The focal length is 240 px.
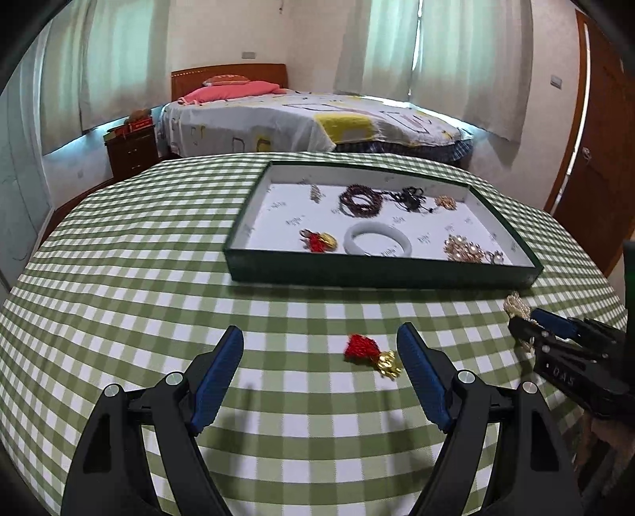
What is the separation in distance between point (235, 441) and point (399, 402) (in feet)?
0.333

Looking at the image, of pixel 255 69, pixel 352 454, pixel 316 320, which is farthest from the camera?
pixel 255 69

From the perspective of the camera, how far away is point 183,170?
15.41 inches

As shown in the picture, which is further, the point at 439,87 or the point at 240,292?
the point at 439,87

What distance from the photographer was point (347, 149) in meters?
0.641

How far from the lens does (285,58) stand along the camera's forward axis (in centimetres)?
209.1

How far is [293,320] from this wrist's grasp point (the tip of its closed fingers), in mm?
48

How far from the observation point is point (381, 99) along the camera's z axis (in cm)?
163.4

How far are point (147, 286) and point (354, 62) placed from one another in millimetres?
2289

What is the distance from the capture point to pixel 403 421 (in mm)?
120

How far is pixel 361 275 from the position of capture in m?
0.190

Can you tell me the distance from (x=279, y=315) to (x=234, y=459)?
10.8cm

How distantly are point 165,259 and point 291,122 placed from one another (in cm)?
54.6

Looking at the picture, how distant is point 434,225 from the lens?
29.0cm

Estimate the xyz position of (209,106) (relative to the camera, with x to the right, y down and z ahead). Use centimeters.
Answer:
(-57.0, -81.3, 95.8)

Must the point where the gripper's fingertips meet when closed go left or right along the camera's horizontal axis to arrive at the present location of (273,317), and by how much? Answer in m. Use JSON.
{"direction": "left", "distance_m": 0.034}

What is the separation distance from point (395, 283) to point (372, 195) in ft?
0.544

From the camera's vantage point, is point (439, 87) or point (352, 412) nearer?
point (352, 412)

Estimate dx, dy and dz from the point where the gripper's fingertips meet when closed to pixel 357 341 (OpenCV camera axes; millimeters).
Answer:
(24, 16, 24)

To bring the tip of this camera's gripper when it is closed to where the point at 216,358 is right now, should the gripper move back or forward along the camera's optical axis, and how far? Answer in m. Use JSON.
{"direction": "back", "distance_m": 0.045}

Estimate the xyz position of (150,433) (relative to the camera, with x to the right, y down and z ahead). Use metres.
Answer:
(-0.106, 0.104, 0.094)

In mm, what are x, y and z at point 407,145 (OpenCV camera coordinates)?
(346, -478, 844)

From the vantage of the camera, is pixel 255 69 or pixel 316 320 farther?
pixel 255 69

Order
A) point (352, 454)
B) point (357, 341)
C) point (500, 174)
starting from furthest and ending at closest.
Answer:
1. point (500, 174)
2. point (357, 341)
3. point (352, 454)

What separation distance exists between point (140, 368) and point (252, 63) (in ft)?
9.620

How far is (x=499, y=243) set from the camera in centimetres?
27.3

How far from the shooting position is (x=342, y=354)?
15.5cm
